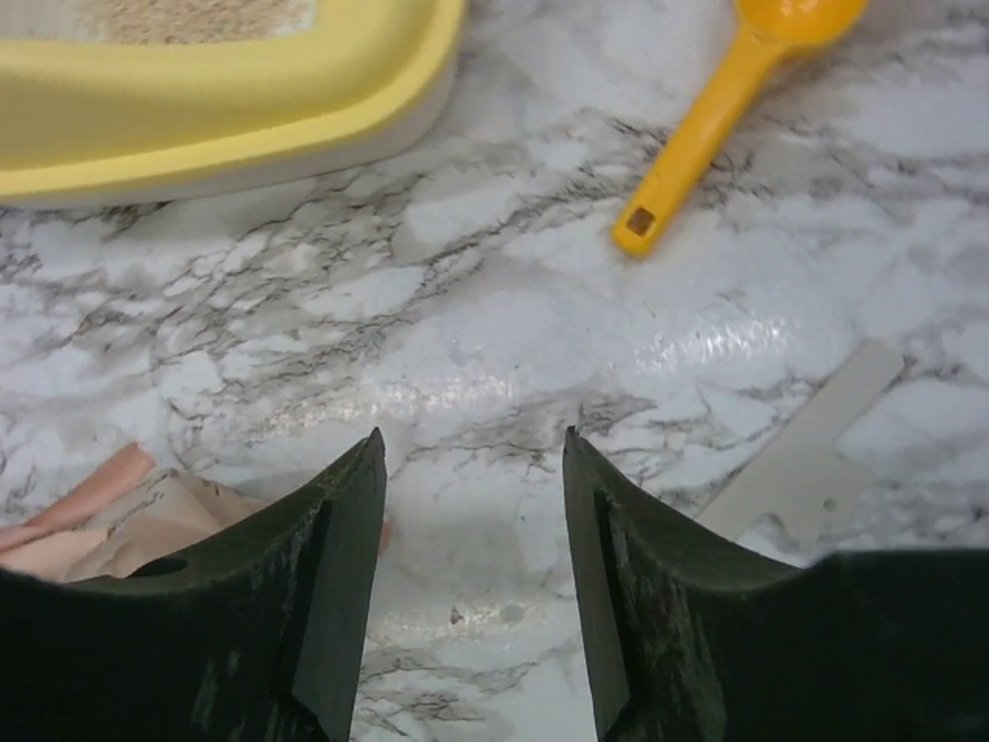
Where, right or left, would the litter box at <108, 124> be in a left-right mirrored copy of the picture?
right
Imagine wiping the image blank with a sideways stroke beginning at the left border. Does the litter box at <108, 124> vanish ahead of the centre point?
yes
